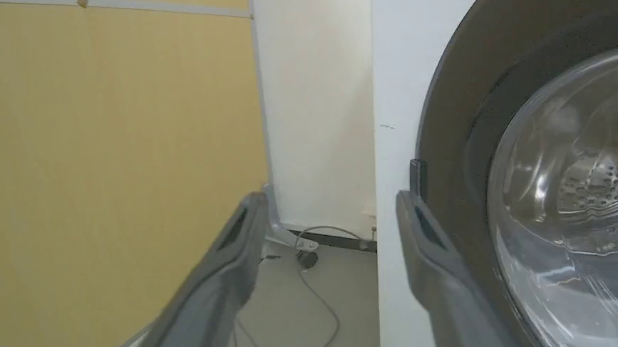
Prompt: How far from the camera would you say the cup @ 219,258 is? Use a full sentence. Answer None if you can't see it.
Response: None

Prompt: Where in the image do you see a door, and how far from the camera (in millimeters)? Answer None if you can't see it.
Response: 598,232, 418 mm

